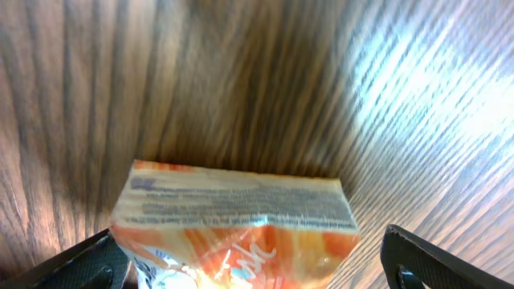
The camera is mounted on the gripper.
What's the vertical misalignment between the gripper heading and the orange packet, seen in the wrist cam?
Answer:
Offset is 20 mm up.
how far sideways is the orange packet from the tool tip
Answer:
10 mm left or so.
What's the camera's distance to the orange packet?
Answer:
I'd say 71 mm.
